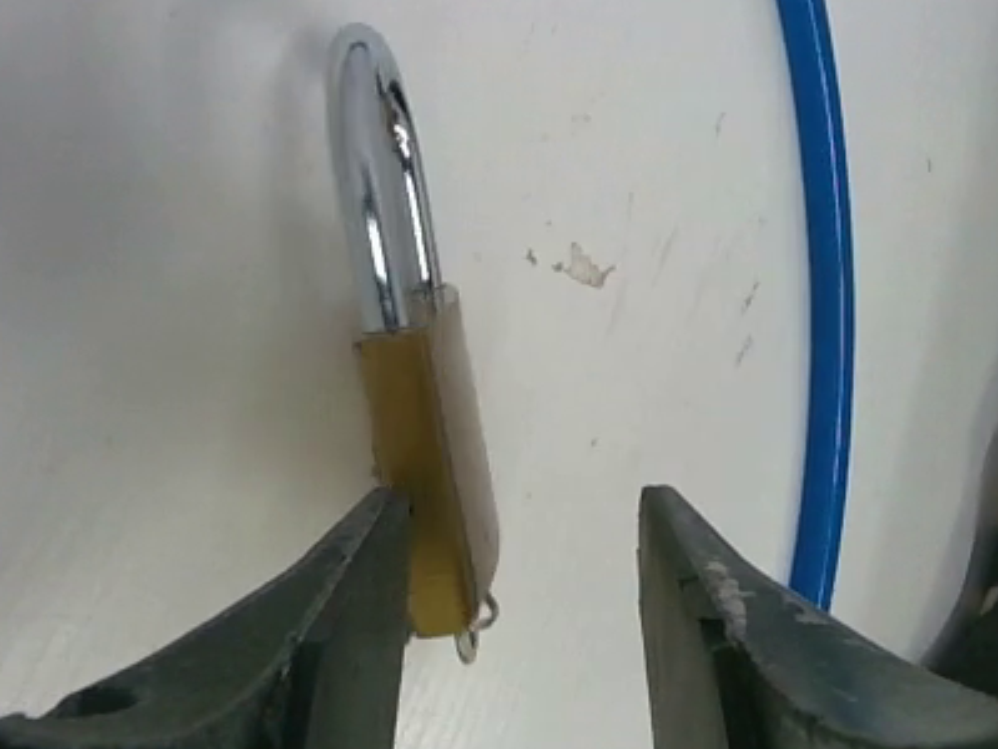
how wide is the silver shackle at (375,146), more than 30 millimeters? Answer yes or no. No
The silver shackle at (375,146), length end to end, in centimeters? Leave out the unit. 6.3
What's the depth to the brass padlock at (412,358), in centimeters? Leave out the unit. 18.0
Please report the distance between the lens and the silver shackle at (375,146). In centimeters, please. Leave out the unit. 19.2
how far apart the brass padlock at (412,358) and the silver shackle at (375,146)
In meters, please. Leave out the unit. 0.044
